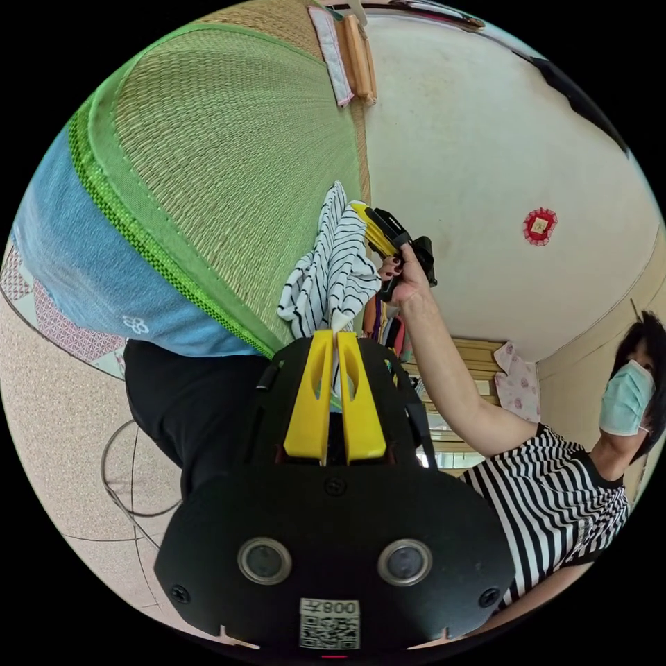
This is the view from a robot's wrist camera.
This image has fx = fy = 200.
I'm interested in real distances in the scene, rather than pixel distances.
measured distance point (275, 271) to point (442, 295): 243.1 cm
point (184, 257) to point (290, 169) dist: 28.0 cm
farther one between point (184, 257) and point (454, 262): point (454, 262)
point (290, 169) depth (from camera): 27.1 cm
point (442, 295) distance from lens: 220.7 cm
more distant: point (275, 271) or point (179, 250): point (275, 271)
